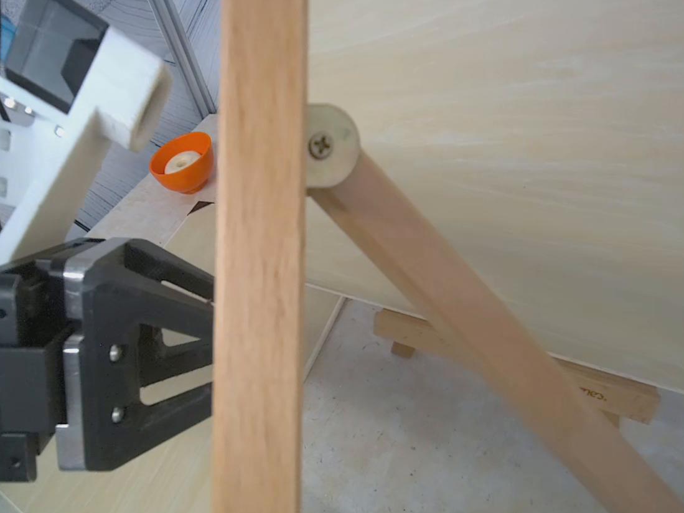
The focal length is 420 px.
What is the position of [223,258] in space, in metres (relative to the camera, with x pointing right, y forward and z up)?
(-0.018, 0.061, 0.000)

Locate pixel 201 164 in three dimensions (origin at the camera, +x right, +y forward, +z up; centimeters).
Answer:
(-22.5, 64.1, 13.5)

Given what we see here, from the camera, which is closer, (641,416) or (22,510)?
(641,416)

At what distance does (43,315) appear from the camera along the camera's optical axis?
123mm

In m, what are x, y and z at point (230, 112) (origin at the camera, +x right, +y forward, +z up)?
(-0.017, 0.063, 0.020)

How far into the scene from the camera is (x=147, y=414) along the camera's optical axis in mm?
139

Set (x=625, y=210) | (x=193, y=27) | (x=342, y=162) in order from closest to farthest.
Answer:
(x=342, y=162) → (x=625, y=210) → (x=193, y=27)

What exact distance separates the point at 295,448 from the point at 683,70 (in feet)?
0.897

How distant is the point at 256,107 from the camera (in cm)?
6.4

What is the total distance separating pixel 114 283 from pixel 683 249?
11.83 inches

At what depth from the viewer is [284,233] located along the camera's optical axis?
62 mm

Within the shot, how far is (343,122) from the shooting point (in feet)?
0.309

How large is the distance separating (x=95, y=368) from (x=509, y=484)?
30.9cm

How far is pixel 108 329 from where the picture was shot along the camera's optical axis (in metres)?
0.125

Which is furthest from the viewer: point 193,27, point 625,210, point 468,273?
point 193,27

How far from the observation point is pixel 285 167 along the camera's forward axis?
0.063m

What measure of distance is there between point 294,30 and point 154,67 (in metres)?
0.090

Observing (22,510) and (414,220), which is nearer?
(414,220)

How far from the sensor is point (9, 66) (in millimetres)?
122

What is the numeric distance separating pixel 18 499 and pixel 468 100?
52.6 cm

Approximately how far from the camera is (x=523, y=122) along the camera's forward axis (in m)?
0.286

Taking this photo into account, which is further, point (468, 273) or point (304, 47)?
point (468, 273)

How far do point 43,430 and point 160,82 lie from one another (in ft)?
0.379
